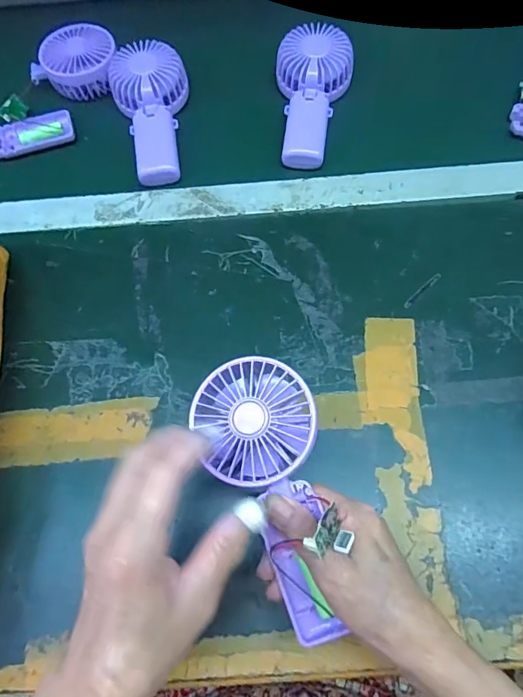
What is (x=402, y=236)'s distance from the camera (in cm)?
45.6

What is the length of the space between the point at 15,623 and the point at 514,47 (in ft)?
2.503

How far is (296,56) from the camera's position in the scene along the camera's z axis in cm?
51.5

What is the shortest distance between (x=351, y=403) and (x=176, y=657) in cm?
22.8

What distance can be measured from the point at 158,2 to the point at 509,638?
913 millimetres

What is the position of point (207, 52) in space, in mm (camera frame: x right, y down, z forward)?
(-95, -521, 797)

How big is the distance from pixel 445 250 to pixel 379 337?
121 mm

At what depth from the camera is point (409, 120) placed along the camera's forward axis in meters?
0.589

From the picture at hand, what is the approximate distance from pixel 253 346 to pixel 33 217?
0.278m

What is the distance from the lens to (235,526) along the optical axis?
0.788 ft

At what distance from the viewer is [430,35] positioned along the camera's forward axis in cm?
55.7

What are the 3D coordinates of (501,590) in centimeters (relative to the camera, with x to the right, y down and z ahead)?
(17.2, 17.3, 32.4)

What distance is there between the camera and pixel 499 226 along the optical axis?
45.6 cm

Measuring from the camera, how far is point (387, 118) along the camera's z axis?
23.72 inches

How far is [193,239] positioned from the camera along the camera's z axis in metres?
0.463

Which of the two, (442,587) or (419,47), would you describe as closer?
(442,587)

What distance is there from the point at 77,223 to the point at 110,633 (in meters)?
0.390

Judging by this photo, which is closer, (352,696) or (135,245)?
(352,696)

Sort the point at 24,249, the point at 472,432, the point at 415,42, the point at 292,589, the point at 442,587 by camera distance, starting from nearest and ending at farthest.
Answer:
the point at 292,589, the point at 442,587, the point at 472,432, the point at 24,249, the point at 415,42

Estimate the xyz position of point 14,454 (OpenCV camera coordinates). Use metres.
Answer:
(-0.207, 0.089, 0.380)

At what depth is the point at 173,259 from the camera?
1.489 ft

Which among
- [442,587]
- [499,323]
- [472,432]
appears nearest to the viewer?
[442,587]

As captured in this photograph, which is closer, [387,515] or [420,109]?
[387,515]
